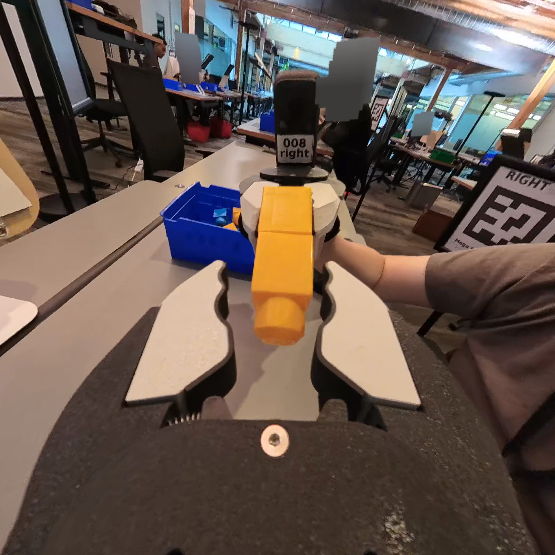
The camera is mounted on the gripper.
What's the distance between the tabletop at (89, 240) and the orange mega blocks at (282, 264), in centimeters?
52.3 centimeters

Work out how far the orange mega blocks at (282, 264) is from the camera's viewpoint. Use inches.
5.1 inches

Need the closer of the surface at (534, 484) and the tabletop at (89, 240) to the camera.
The surface at (534, 484)

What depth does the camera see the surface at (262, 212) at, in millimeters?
152 millimeters

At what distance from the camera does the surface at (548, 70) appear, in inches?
158.2 inches

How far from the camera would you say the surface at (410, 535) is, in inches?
1.5 inches

